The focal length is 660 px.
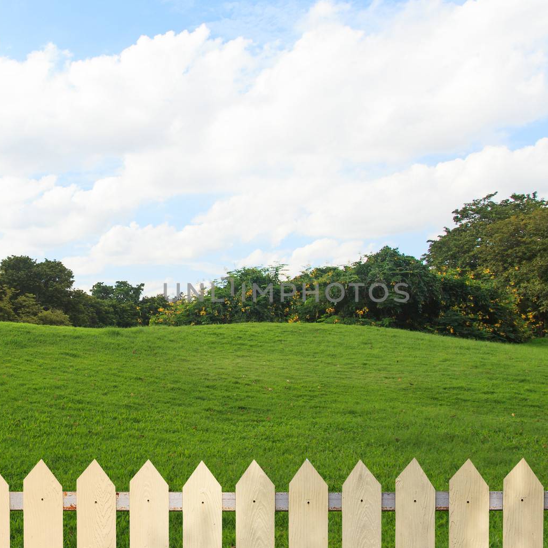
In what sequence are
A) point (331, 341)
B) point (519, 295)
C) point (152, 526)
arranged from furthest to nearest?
point (519, 295), point (331, 341), point (152, 526)

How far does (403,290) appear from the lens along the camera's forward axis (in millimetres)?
19217

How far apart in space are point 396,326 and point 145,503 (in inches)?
670

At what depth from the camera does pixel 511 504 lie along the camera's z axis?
113 inches

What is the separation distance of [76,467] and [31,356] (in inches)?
231

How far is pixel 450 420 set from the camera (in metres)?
8.88

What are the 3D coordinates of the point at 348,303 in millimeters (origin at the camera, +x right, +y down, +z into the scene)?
(2207, 895, 19388)

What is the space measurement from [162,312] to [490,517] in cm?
1664

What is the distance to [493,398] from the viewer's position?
1050 cm

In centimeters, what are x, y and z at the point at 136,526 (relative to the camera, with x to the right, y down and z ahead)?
(-60, 110, 285)

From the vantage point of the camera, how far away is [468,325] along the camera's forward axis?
19875mm

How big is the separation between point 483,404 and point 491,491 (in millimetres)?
7700

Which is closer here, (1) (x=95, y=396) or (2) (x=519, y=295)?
(1) (x=95, y=396)

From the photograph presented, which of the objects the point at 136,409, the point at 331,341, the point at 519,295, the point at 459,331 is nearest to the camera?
the point at 136,409

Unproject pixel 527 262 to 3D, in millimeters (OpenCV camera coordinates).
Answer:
(12323, -523, 31861)

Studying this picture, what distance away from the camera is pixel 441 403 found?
1010 centimetres

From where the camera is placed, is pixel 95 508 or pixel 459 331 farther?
pixel 459 331

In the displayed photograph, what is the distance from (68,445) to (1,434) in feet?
2.98

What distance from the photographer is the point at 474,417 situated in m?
9.17

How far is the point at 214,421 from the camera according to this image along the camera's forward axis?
8.59 m

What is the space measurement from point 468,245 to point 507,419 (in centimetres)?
3067

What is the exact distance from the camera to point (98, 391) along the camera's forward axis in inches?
389
